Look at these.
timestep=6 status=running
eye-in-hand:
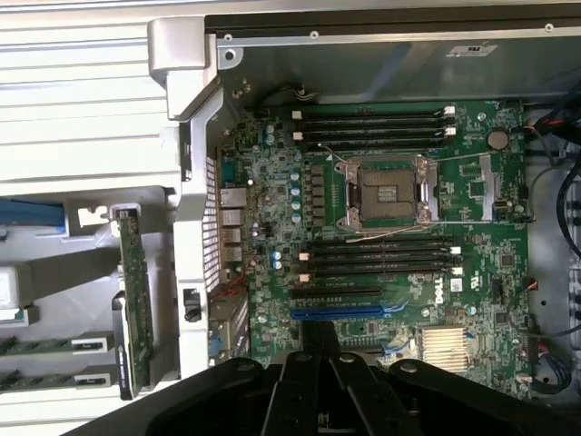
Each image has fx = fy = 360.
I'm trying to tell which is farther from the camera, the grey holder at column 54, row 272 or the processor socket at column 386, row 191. the processor socket
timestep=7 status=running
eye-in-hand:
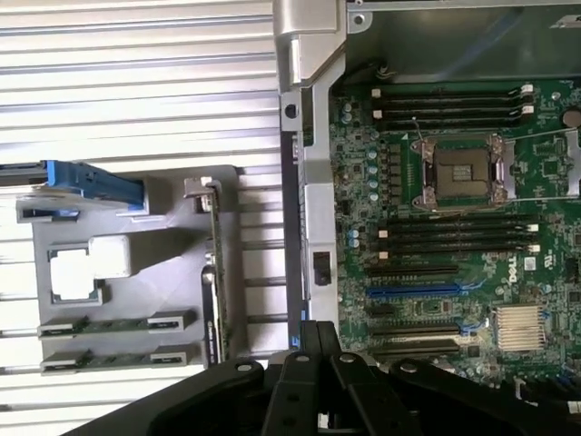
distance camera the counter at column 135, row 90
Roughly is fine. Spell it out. thirty-eight centimetres
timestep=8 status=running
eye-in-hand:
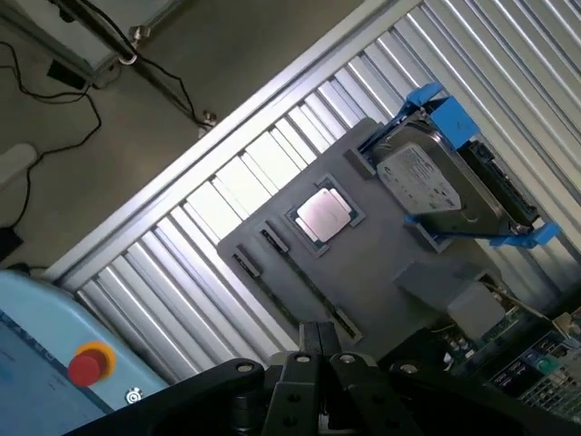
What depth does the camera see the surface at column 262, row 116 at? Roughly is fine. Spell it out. thirty-seven centimetres
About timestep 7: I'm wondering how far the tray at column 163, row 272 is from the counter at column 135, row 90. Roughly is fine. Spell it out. twenty centimetres
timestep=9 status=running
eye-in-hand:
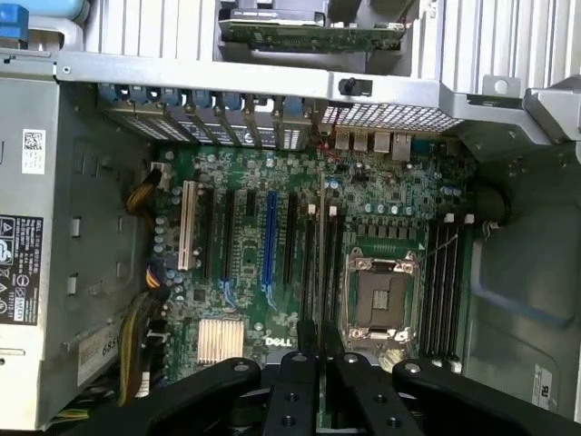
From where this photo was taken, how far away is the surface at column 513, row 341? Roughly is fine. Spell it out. twenty-nine centimetres
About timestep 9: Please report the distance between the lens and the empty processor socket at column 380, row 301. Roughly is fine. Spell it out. thirty-six centimetres
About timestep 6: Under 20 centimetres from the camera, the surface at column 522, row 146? no
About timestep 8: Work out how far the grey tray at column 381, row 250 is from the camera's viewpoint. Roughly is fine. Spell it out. thirty-six centimetres
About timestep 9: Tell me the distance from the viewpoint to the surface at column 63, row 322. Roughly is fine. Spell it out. twenty-three centimetres
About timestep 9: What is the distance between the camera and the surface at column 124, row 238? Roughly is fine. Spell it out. thirty-one centimetres
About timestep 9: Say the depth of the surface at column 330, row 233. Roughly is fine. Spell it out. thirty-six centimetres
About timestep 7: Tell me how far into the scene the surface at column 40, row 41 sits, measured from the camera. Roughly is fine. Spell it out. thirty-eight centimetres
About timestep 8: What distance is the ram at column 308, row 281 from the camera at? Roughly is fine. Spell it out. thirty-six centimetres
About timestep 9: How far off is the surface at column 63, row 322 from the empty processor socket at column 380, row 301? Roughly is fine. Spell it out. twenty-seven centimetres
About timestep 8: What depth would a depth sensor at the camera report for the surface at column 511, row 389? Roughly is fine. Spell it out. thirty-three centimetres
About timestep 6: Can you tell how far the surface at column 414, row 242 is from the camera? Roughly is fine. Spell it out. thirty-six centimetres
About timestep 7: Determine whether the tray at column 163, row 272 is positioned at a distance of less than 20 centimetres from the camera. no
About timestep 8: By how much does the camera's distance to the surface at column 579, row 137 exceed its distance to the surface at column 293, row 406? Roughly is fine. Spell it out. twenty-nine centimetres
